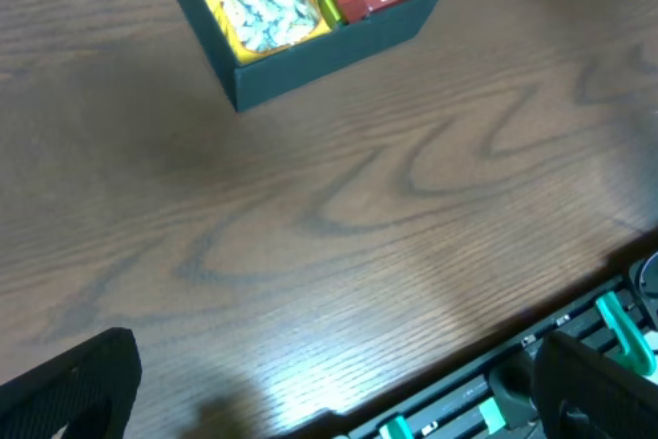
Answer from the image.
Operator: The dark teal matte cardboard box at pixel (254, 81) is how far from the camera? Round it.
Robot: 36cm
Operator: Estimate the sideways and vertical offset of the dark teal matte cardboard box at pixel (254, 81) from the gripper's line of sight. Round it.
Robot: 6cm to the left, then 0cm up
